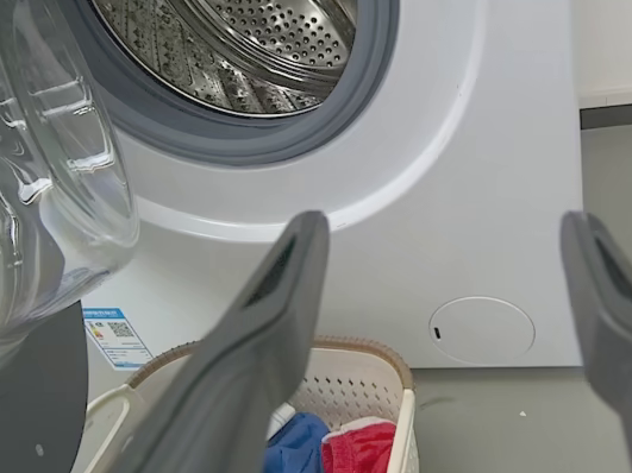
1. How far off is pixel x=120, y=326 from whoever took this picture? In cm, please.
Relative to the camera, pixel x=120, y=326 sits at a depth of 78.1 centimeters.
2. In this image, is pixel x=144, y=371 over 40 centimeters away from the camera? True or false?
True
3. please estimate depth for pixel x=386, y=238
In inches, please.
The depth of pixel x=386, y=238 is 22.4 inches.
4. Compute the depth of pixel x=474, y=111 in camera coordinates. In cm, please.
Seen from the camera, pixel x=474, y=111 lies at a depth of 45.7 centimeters.
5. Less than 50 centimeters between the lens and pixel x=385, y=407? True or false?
False
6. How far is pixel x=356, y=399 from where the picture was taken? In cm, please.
The distance between the lens and pixel x=356, y=399 is 62.4 centimeters.
